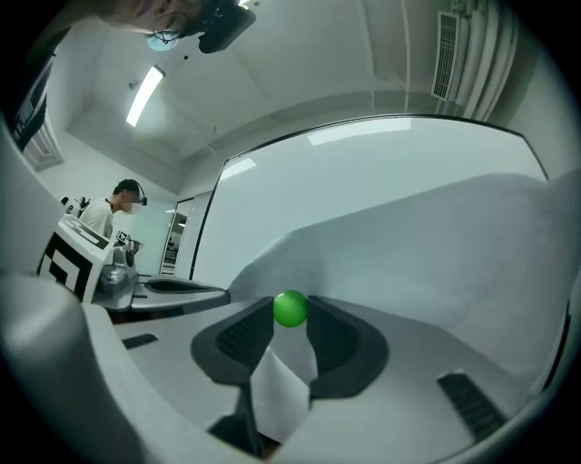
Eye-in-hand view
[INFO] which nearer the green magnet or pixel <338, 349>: Pixel <338, 349>
